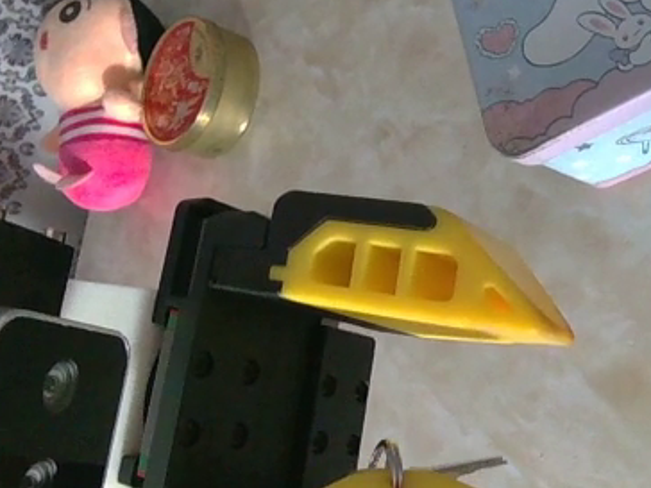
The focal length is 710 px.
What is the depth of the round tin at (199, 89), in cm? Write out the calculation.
True size ≈ 8.9 cm
Opposite edges: (182, 149), (218, 27)
Size in pixels = √((218 - 182)² + (149 - 27)²) = 127 px
Depth = focal length × true size / size in pixels = 710 × 8.9 / 127 = 49.8 cm
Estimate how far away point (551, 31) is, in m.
0.258
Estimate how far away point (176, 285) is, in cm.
17.8
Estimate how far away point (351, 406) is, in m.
0.210
